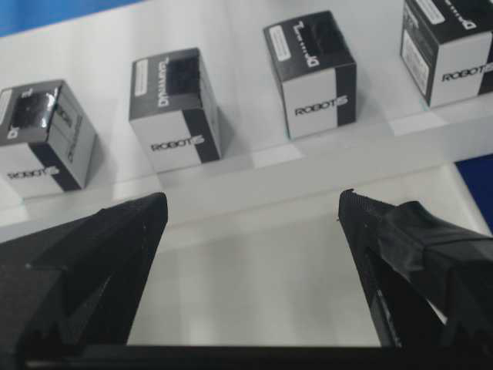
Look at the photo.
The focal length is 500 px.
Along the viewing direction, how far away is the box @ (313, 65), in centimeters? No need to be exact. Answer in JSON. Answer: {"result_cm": 31}
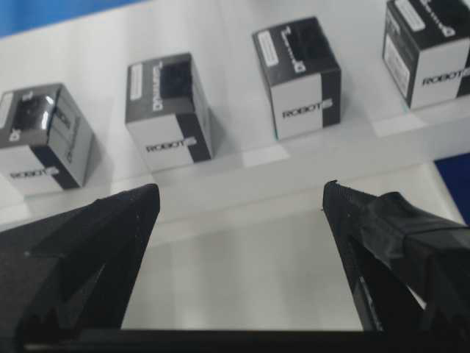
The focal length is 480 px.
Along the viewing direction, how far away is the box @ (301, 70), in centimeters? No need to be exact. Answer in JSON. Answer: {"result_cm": 31}
